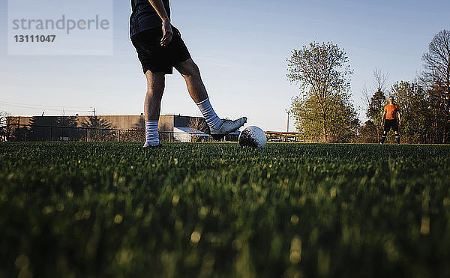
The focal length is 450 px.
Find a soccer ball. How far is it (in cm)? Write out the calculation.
Location: (253, 137)
Opposite edges: (239, 136), (266, 138)
Apparent size = sqrt((266 - 239)^2 + (138 - 136)^2) = 27 px
Physical size: about 22.0 cm
Distance = focal length * physical size / apparent size = 450 * 22.0 / 27 = 366.7 cm
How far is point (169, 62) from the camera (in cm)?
320.0
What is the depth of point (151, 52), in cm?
317.4
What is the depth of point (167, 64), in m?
3.210
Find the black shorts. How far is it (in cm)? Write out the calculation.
Location: (159, 52)
Opposite edges: (133, 44), (190, 57)
Apparent size = sqrt((190 - 133)^2 + (57 - 44)^2) = 58 px
Physical size: about 41.5 cm
Distance = focal length * physical size / apparent size = 450 * 41.5 / 58 = 322.0 cm
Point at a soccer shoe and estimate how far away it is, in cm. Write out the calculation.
Location: (227, 127)
Opposite edges: (211, 135), (246, 118)
Apparent size = sqrt((246 - 211)^2 + (135 - 118)^2) = 39 px
Physical size: about 29.7 cm
Distance = focal length * physical size / apparent size = 450 * 29.7 / 39 = 342.7 cm
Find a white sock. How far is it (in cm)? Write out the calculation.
Location: (209, 114)
Opposite edges: (201, 101), (218, 127)
Apparent size = sqrt((218 - 201)^2 + (127 - 101)^2) = 31 px
Physical size: about 23.7 cm
Distance = focal length * physical size / apparent size = 450 * 23.7 / 31 = 344.0 cm
